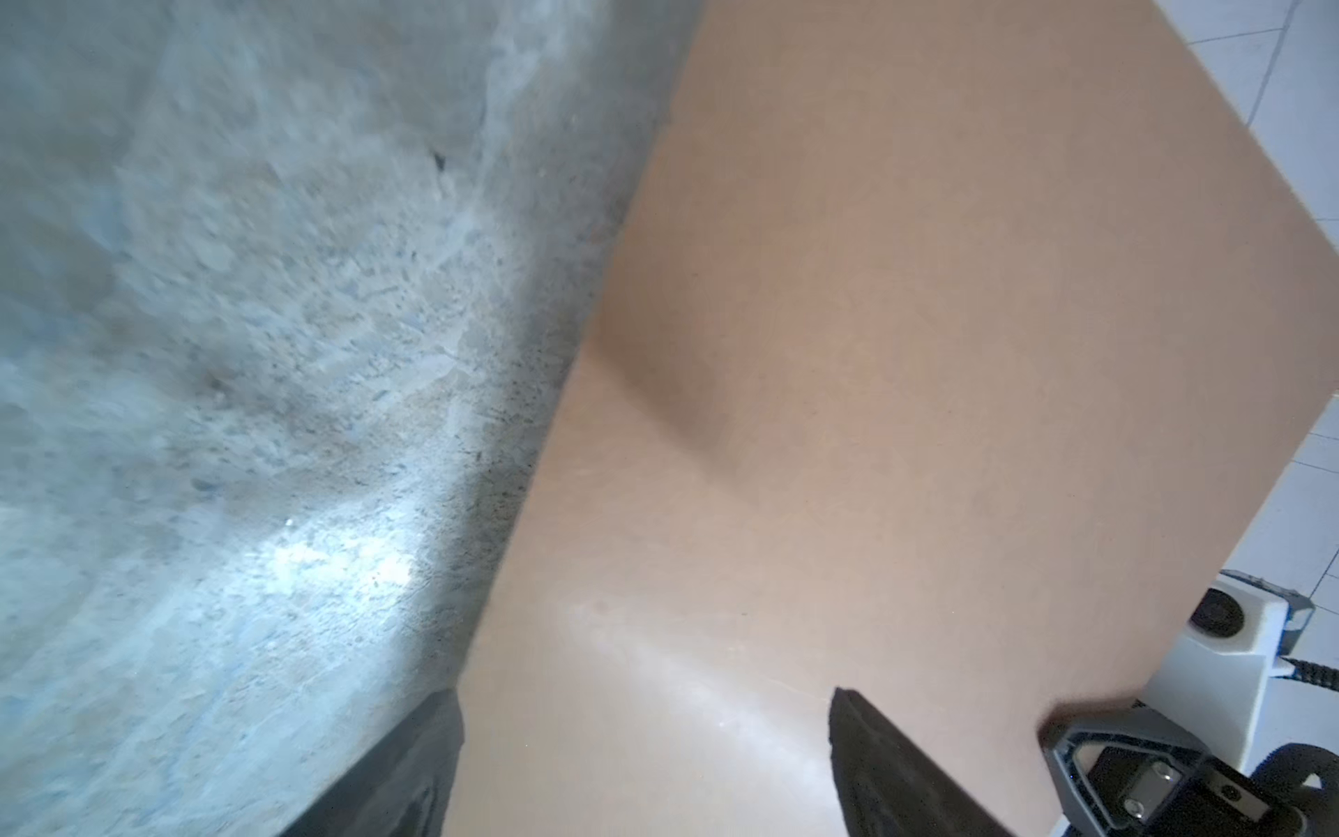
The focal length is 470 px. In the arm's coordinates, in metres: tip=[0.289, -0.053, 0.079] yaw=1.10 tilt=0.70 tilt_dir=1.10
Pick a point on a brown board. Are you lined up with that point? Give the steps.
Brown board: at (955, 373)
Spot straight below the gripper: (494, 533)
Offset right in the image ≈ 0.125 m
Offset up in the image ≈ 0.039 m
Image right, in the arm's axes = (cos(yaw), sin(yaw)) = (cos(1.10), sin(1.10)) = (0.454, 0.891)
Image up, in the arm's axes = (-sin(yaw), cos(yaw)) = (-0.891, 0.454)
Move = offset right × image right + offset up × image up = 0.125 × (0.454, 0.891) + 0.039 × (-0.891, 0.454) = (0.022, 0.129) m
Target = tip + move = (0.289, -0.053) + (0.022, 0.129) = (0.311, 0.076) m
Length of the move = √(0.022² + 0.129²) = 0.131 m
Lined up (within 0.02 m)? 0.131 ≥ 0.02, so no
